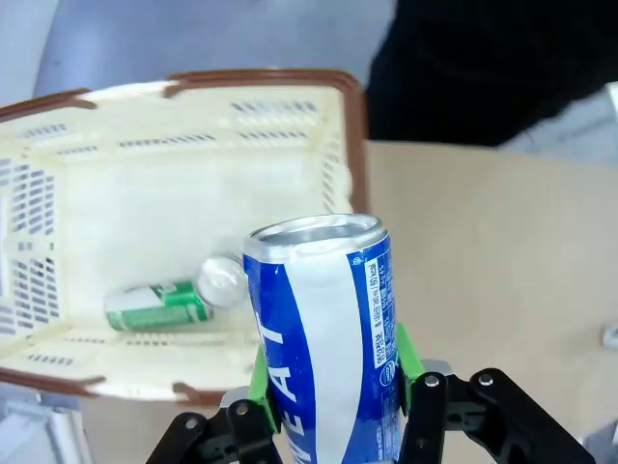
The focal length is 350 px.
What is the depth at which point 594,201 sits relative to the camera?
51.7cm

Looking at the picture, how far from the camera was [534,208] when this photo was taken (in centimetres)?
49.6

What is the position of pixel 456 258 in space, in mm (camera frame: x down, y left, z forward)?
(30, -211, 477)

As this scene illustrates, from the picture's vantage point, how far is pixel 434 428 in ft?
0.265

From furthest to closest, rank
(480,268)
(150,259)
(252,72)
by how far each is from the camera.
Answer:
(480,268)
(150,259)
(252,72)

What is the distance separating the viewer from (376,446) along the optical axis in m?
0.113

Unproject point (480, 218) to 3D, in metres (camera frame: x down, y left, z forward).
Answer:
(-0.029, -0.255, 0.483)

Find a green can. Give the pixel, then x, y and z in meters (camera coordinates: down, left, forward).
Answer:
(156,304), at (0.079, 0.183, 0.383)

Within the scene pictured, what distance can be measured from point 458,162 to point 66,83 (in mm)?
1696

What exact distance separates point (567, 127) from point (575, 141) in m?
0.096

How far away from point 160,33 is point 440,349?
1.628m

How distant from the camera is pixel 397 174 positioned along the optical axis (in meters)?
0.468

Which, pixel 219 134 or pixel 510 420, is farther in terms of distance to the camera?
pixel 219 134

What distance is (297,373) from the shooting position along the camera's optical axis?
10.5 cm

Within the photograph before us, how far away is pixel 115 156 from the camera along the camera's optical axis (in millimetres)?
399

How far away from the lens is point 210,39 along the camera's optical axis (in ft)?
4.351

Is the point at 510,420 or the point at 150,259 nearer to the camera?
the point at 510,420

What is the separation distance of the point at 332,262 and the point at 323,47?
1537mm
